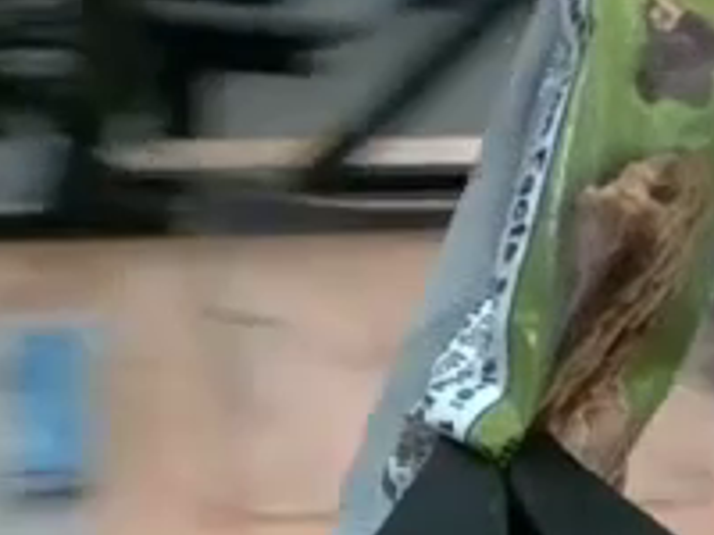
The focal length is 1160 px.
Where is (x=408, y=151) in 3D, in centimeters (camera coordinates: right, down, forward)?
(3.9, -8.6, 86.1)

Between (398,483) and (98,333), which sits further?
(98,333)

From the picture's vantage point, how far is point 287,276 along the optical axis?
0.721 metres

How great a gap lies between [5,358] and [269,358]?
14.0cm

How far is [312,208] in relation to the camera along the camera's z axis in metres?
0.808

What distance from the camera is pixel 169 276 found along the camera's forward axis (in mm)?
714

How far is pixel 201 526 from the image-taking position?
50.2 cm

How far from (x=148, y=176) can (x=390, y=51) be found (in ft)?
1.081

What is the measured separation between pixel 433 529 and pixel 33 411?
494mm

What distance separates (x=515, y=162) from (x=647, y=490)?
0.462m

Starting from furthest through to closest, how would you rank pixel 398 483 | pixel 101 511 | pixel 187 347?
pixel 187 347, pixel 101 511, pixel 398 483

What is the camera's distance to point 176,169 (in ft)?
2.624

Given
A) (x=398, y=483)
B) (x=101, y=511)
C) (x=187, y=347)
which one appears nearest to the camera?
(x=398, y=483)

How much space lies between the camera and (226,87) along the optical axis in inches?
40.15

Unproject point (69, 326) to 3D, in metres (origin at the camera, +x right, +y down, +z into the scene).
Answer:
(-0.161, 0.033, 0.653)

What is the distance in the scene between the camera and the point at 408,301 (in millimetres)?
699

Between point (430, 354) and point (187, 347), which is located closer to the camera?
point (430, 354)

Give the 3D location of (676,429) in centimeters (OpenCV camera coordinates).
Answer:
(16.4, 8.3, 58.9)

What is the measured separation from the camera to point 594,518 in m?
0.085

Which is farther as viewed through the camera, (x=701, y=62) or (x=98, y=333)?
(x=98, y=333)

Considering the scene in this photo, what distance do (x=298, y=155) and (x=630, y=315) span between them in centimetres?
72.9

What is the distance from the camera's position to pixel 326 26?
105.0 centimetres

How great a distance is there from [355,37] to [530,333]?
0.974 meters
